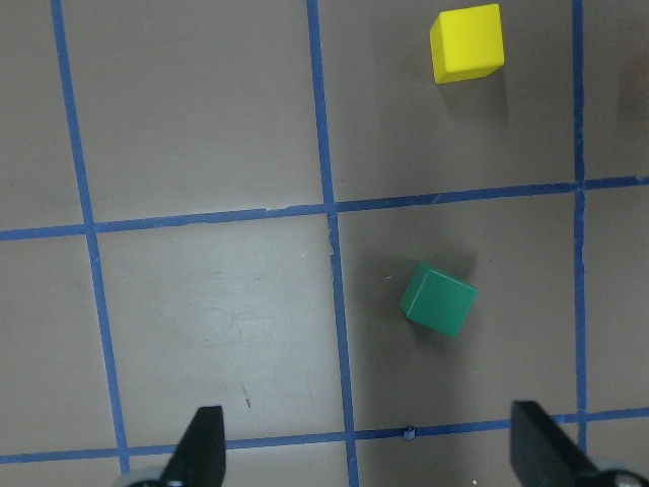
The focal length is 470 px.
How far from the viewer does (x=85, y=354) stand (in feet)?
1.609

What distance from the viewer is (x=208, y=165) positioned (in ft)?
1.493

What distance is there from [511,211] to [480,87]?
0.396 feet

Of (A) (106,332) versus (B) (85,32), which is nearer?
(B) (85,32)

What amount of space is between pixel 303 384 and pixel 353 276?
0.412 feet

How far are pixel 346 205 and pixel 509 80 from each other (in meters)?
0.189

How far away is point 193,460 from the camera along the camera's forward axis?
10.6 centimetres

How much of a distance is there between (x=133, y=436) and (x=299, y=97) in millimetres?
392

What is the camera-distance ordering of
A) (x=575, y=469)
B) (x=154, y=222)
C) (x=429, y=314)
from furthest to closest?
1. (x=154, y=222)
2. (x=429, y=314)
3. (x=575, y=469)

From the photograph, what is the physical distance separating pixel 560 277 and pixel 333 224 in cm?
23.1

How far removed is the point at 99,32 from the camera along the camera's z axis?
0.433 meters

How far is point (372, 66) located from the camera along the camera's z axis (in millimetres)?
436

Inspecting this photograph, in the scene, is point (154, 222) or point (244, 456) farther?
point (244, 456)

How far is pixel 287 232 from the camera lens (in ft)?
1.529

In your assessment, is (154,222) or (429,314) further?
(154,222)

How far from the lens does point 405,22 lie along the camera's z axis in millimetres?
428

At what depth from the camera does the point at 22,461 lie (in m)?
0.511

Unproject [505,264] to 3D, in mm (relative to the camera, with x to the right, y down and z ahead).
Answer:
(170, 22, 468)

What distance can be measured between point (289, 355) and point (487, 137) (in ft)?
0.950

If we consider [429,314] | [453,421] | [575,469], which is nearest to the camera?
[575,469]

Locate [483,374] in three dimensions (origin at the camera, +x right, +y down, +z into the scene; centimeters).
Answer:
(15.5, 13.7, 48.8)

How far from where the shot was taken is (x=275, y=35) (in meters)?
0.432

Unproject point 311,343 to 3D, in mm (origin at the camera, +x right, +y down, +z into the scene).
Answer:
(-21, 103, 485)
